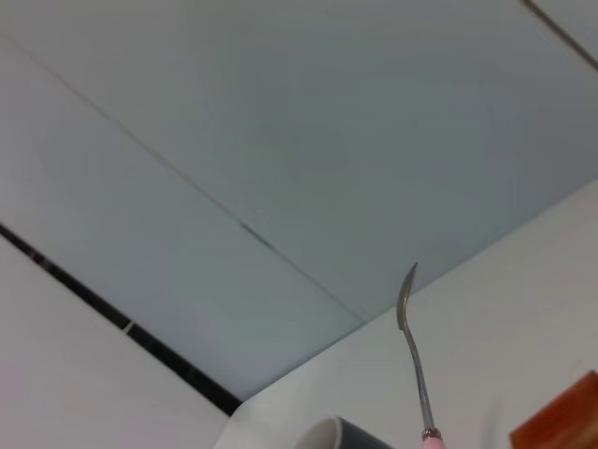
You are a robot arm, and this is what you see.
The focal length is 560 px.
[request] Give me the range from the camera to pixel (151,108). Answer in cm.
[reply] about 62.4 centimetres
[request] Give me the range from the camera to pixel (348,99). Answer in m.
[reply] about 0.517 metres
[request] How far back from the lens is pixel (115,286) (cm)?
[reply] about 90.2 centimetres
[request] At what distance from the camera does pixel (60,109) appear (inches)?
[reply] about 27.0 inches
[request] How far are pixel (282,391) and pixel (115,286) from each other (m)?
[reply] about 0.316 metres
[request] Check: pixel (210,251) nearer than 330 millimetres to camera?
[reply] no
